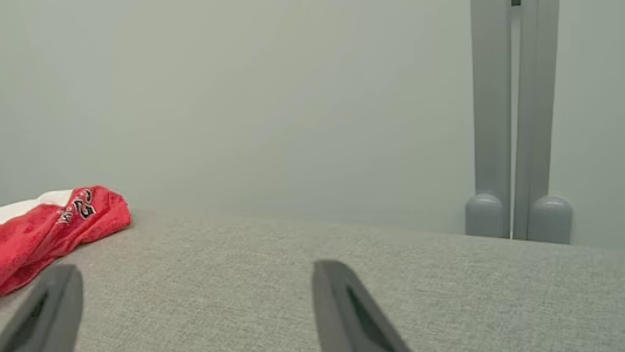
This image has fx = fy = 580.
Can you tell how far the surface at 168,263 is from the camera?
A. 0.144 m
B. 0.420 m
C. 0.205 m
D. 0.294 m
B
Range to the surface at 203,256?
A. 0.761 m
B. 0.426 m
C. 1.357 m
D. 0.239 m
B
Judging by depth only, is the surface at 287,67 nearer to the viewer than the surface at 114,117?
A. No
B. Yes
B
